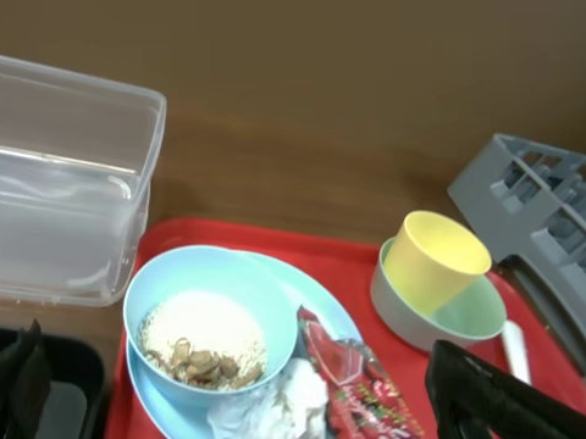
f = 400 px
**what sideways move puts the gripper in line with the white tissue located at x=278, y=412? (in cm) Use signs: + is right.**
+2.7

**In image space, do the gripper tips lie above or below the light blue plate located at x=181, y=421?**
above

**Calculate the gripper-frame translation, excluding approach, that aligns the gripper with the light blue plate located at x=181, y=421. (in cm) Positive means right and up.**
[-3.6, -16.1]

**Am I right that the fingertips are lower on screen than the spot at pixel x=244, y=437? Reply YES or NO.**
NO

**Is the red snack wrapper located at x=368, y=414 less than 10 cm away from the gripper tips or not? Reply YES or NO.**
NO

